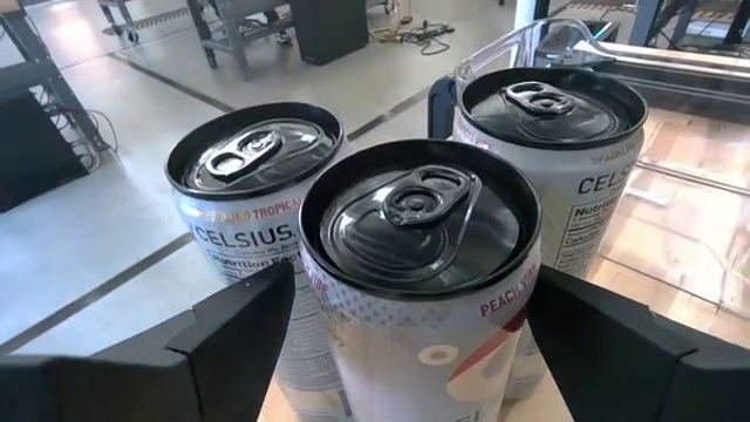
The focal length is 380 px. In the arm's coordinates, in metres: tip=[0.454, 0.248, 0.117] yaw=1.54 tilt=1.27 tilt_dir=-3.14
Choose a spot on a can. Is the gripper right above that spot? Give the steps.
Can: pixel (420, 212)
Going straight down, the gripper lands at: (412, 280)
Gap right in the image: about 0.003 m
Gap up in the image: about -0.005 m (as if seen from straight overhead; perspective puts the point's pixel above the landing spot)
Image right, in the arm's axes = (cos(yaw), sin(yaw)) = (cos(1.54), sin(1.54)) = (0.031, 1.000)
Image up, in the arm's axes = (-sin(yaw), cos(yaw)) = (-1.000, 0.031)
Move = gap right * image right + gap up * image up = 0.003 * (0.031, 1.000) + (-0.005) * (-1.000, 0.031) = (0.005, 0.003) m
Target = tip + move = (0.454, 0.248) + (0.005, 0.003) = (0.459, 0.251) m
Length of the move = sqrt(0.005^2 + 0.003^2) = 0.006 m
Lined up (within 0.02 m)? 0.006 < 0.02, so yes
